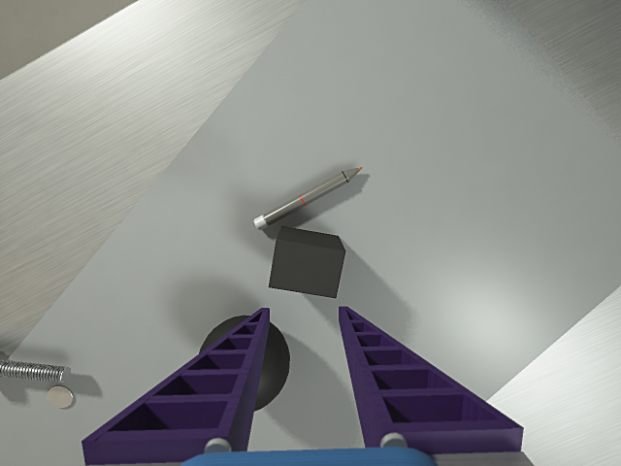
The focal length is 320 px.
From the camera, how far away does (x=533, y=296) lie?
26.5cm

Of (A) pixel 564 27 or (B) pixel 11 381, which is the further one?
(B) pixel 11 381

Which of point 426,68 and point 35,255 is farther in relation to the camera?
point 35,255

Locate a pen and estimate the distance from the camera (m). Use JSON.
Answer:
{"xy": [305, 198], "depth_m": 0.237}

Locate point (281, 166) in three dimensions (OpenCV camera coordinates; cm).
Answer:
(-2.2, -5.0, 24.2)

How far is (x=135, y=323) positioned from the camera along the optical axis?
0.868 feet

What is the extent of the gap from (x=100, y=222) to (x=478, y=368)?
33.5cm

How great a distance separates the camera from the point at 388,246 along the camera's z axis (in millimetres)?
255

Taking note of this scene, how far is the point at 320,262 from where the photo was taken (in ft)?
0.68

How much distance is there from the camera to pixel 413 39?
22.6cm

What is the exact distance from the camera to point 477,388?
0.28 metres

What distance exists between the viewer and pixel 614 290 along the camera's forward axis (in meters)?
0.27

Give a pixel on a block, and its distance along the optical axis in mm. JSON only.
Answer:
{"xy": [307, 262], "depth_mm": 206}

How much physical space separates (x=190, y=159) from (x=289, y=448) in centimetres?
26.4

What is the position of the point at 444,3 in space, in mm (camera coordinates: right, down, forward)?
(93, -159, 222)

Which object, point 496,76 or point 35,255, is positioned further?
point 35,255

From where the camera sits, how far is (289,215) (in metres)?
0.25

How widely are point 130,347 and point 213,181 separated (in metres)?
0.16

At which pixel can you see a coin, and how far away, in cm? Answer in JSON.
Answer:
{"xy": [60, 396], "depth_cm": 27.5}

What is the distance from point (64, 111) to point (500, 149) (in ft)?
1.06

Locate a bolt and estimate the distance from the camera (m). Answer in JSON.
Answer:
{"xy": [34, 371], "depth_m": 0.252}
